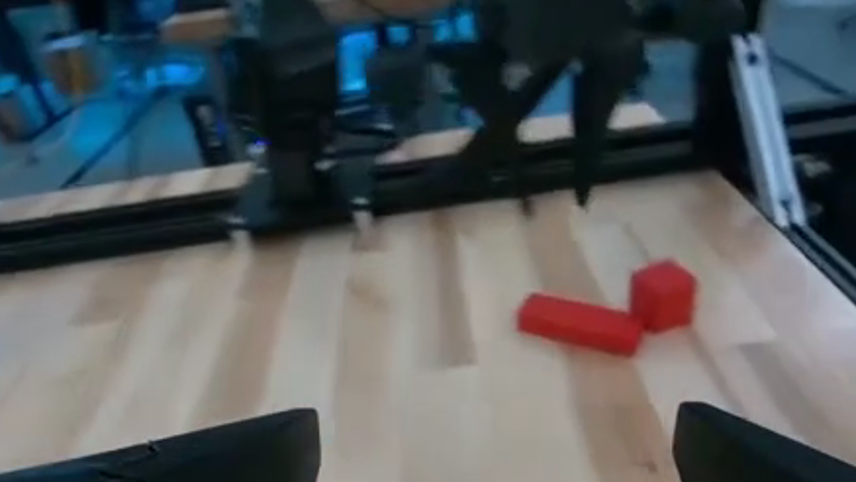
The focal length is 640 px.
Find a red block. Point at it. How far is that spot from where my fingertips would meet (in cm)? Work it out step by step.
Where the fingertips would meet: at (494, 435), depth ≈ 11.0 cm
Red block: at (567, 320), depth ≈ 38.4 cm
Forward = object depth - fingertip depth = 38.4 - 11.0 = 27.4 cm
Right of the fingertips ≈ 6.9 cm
Down from the fingertips ≈ -2.1 cm
Straight-line distance = sqrt(forward^2 + right^2 + down^2) = sqrt(27.4^2 + 6.9^2 + (-2.1)^2) = 28.3 cm
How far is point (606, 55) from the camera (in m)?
0.301
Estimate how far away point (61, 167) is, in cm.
310.8
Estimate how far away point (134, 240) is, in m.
0.565
